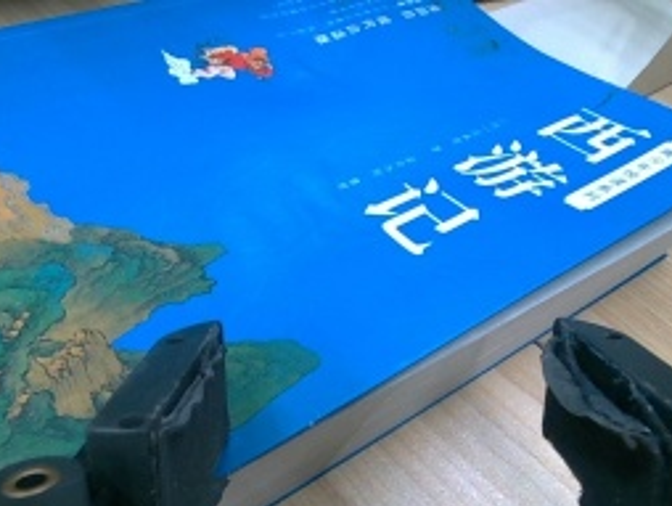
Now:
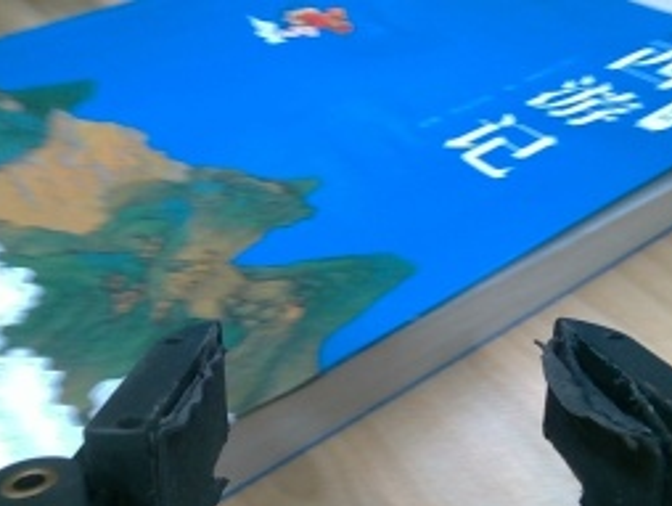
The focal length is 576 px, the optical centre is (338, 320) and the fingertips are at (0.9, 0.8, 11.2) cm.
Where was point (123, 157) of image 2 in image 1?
out of view
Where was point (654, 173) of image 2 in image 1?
[582, 257]
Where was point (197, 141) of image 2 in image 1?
[84, 193]
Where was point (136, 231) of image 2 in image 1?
[0, 303]
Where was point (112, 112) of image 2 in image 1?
out of view
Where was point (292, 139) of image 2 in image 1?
[195, 196]
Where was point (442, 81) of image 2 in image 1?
[364, 138]
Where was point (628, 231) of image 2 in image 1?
[552, 310]
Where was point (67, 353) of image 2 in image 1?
out of view
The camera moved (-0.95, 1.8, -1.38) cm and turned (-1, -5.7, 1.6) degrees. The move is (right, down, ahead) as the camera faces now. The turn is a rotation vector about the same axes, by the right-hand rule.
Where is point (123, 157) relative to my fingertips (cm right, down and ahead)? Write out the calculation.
Match in image 1: out of view, so can't triangulate
Estimated depth ≈ 15.7 cm
Right of the camera = (x - centre x) × depth / focal length = (123 - 338) × 15.7 / 576 = -5.9 cm
Down from the camera = (y - centre y) × depth / focal length = (157 - 320) × 15.7 / 576 = -4.4 cm
From the fingertips = (right, down, depth) - fingertips = (-5.9, -4.4, 15.7) - (0.9, 0.8, 11.2) = (-6.8, -5.2, 4.5) cm
Between the fingers? no
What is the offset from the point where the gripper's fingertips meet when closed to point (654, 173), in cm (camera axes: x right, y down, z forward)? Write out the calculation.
Match in image 1: (582, 257)
Lens distortion: small
Without the rotation = (582, 257) rotated by (1, 5.7, -1.6) degrees = (651, 235)
Shift in y = 235 - 173 = 62 px
Pixels from centre = 235 - 320 = -85 px
Depth = (focal length × move down - pixels from centre × move ahead) / shift = (576 × 1.8 - (-85) × (-1.38)) / 62 = (1036.8 - 117.3) / 62 = 919.5 / 62 = 14.8 cm
Right of the camera = (x - centre x) × depth / focal length = (654 - 338) × 14.8 / 576 = 8.1 cm
Down from the camera = (y - centre y) × depth / focal length = (173 - 320) × 14.8 / 576 = -3.8 cm
From the fingertips = (right, down, depth) - fingertips = (8.1, -3.8, 14.8) - (0.9, 0.8, 11.2) = (7.2, -4.6, 3.6) cm
Between the fingers? no
